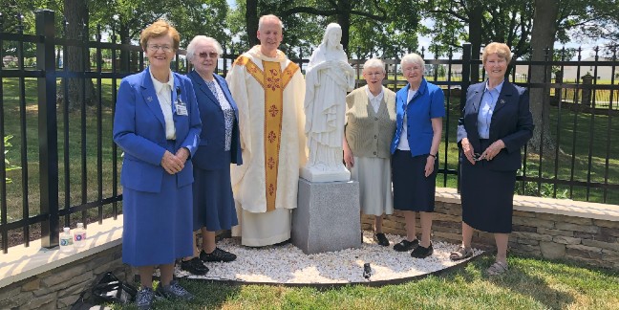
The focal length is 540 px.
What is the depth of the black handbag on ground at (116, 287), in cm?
387.3
